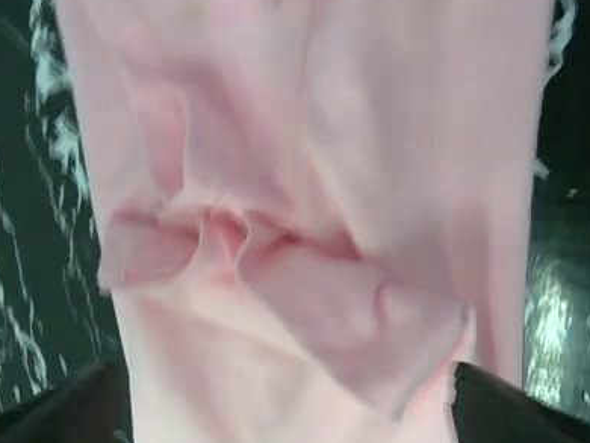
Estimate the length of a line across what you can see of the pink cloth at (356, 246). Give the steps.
True size ≈ 19.2 cm
Endpoints: (102, 246), (525, 246)
Size in pixels = 525 − 102 = 423 px
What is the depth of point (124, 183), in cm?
28.4
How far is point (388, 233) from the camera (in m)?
0.228
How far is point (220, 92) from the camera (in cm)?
23.8
